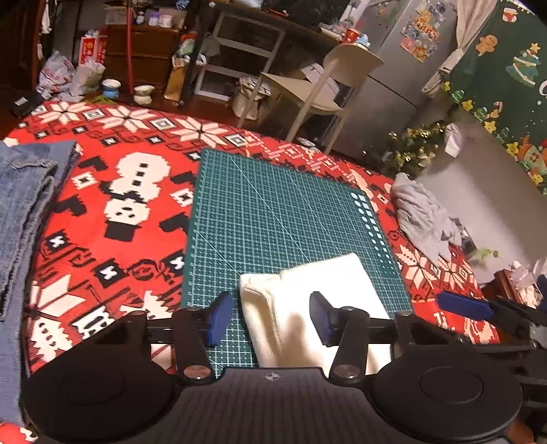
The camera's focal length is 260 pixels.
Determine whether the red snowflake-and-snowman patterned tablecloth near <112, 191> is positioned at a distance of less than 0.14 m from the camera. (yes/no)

no

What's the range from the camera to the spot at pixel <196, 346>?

approximately 0.070 m

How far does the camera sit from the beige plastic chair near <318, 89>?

approximately 0.833 m

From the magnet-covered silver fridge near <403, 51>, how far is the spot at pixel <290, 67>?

approximately 0.754 m

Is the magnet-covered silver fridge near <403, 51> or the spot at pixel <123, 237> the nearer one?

the spot at pixel <123, 237>

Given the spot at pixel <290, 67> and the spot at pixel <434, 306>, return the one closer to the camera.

the spot at pixel <434, 306>

